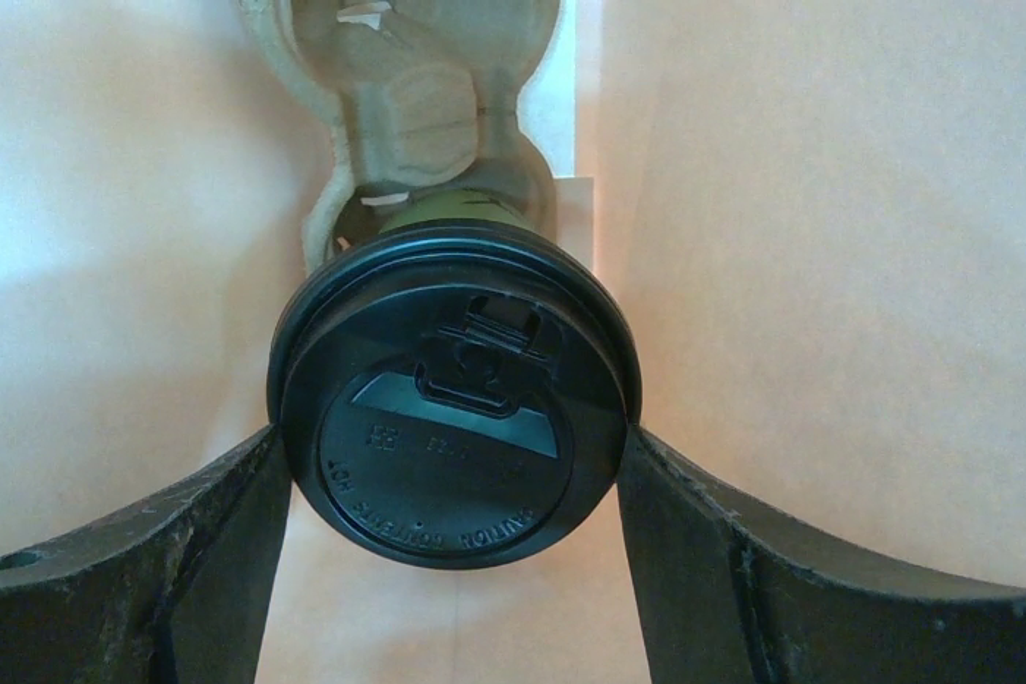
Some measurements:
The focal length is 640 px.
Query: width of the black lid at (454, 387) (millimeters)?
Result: Around 77 mm
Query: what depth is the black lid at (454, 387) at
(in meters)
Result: Around 0.129 m
